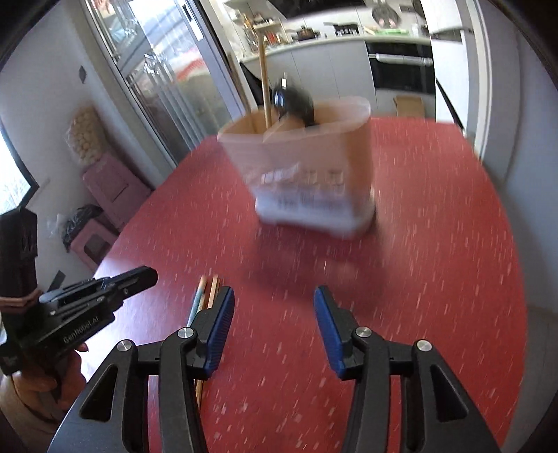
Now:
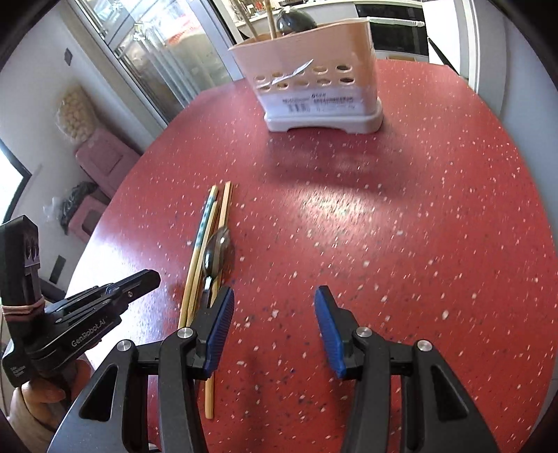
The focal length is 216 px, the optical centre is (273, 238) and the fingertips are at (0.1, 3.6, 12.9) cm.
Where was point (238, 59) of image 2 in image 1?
[225, 150]
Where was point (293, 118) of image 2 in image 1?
[280, 214]
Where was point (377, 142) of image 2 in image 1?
[362, 251]
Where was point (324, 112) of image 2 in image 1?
[312, 212]
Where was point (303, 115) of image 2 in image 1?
[291, 213]
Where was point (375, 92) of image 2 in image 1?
[367, 189]
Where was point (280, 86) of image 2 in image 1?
[268, 185]
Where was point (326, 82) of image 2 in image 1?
[315, 186]
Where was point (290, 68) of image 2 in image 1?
[279, 165]
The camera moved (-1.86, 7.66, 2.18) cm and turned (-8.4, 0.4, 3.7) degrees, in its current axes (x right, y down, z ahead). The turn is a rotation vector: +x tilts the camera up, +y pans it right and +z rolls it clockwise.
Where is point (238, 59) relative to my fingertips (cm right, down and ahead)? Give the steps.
Same point in image 1: (225, 150)
Lens distortion: too large to triangulate
Depth ≈ 17.5 cm
Right of the camera ≈ -3.9 cm
Down from the camera ≈ -19.9 cm
From the fingertips = (right, down, depth) − fingertips = (-3.9, -19.9, 17.5) − (0.1, 3.6, 12.9) = (-4.0, -23.5, 4.6) cm
Between the fingers? no
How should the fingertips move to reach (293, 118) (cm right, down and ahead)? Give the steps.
Same point in image 1: (280, 214)
Lens distortion: too large to triangulate
Depth ≈ 23.4 cm
Right of the camera ≈ 2.4 cm
Down from the camera ≈ -14.7 cm
From the fingertips = (right, down, depth) − fingertips = (2.4, -14.7, 23.4) − (0.1, 3.6, 12.9) = (2.3, -18.3, 10.5) cm
Between the fingers? no
